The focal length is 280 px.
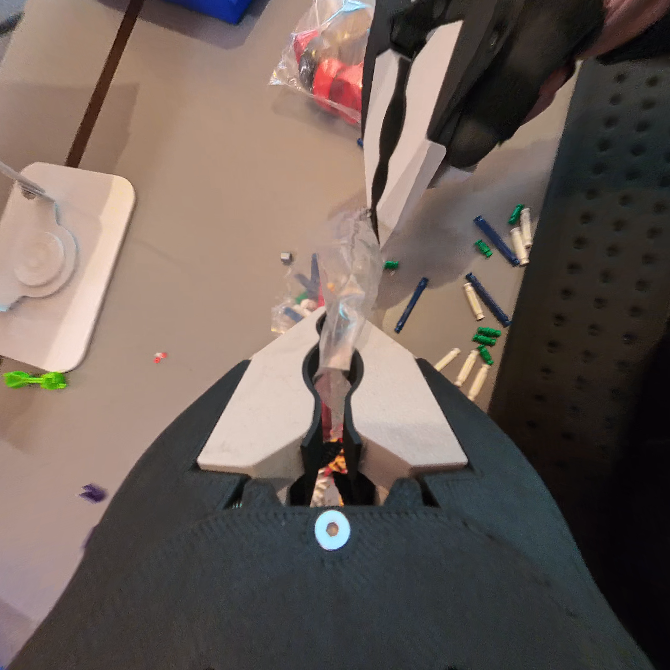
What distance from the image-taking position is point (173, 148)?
0.32 metres

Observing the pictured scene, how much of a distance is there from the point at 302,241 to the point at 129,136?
25.2 cm

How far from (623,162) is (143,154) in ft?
1.52

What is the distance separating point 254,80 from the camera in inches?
12.22

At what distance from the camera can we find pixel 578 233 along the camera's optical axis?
225 millimetres

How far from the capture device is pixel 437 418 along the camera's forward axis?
2.93 inches

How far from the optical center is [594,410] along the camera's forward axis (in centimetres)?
20.8

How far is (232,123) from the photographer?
0.31m

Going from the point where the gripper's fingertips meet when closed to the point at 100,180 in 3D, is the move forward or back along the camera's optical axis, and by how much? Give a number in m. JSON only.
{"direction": "forward", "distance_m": 0.168}

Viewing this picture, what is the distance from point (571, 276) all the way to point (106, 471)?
45.9 centimetres

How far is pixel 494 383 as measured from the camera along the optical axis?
24.0 cm

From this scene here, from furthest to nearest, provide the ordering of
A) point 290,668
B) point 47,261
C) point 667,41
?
point 47,261 → point 667,41 → point 290,668

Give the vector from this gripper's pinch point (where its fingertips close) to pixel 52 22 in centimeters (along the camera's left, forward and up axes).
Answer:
(36.7, 21.3, 39.0)

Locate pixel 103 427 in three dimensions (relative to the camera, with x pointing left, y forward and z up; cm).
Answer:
(23.8, 28.9, -9.5)

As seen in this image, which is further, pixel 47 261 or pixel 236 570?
pixel 47 261

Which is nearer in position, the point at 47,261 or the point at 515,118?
the point at 515,118

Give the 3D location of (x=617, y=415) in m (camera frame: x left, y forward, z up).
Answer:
(-0.206, 0.205, -0.058)

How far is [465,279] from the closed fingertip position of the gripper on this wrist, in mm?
159

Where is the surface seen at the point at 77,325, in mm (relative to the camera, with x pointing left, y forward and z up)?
(278, 303, 10)

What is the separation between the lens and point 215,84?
31.7cm

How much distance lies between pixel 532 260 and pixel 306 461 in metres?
0.26

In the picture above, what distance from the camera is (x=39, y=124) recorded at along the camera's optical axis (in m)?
0.35

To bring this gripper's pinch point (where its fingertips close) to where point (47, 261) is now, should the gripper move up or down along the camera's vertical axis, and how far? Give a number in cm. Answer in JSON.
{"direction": "up", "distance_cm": 6.5}

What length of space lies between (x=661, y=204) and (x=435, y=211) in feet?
0.54

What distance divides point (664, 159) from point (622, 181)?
3.5 centimetres

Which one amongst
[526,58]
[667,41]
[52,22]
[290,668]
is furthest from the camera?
[52,22]

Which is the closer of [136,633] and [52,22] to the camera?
[136,633]
